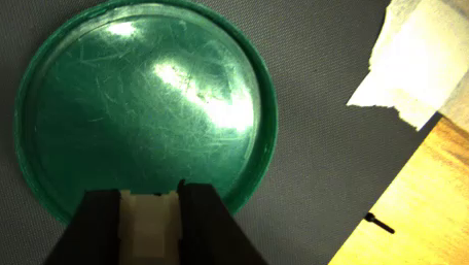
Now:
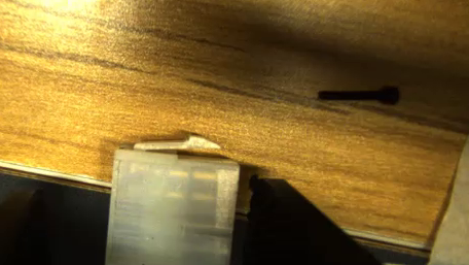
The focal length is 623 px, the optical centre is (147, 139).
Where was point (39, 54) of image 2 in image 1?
out of view
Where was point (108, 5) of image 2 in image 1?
out of view
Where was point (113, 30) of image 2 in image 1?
out of view
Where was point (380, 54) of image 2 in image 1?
out of view
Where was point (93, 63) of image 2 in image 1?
out of view
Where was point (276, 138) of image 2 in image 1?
out of view
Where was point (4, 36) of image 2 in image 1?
out of view
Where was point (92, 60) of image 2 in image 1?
out of view
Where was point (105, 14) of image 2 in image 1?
out of view
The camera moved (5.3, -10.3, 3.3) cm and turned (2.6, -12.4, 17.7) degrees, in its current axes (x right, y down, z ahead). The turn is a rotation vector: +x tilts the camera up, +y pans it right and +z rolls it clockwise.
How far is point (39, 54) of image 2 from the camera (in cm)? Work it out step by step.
Same point in image 1: out of view, so can't triangulate
Estimated depth ≈ 14.0 cm
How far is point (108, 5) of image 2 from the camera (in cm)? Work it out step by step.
Same point in image 1: out of view, so can't triangulate
Estimated depth ≈ 13.8 cm
